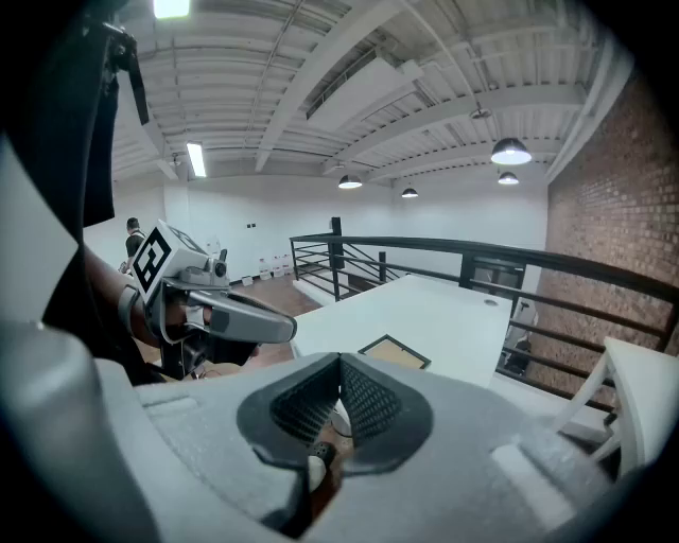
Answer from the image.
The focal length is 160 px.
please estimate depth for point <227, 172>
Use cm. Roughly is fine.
297

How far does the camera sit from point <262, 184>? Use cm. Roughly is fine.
346

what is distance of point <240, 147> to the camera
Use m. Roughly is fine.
2.44

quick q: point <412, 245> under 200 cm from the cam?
yes

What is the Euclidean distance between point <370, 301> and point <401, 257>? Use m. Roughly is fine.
4.78

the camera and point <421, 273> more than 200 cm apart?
no

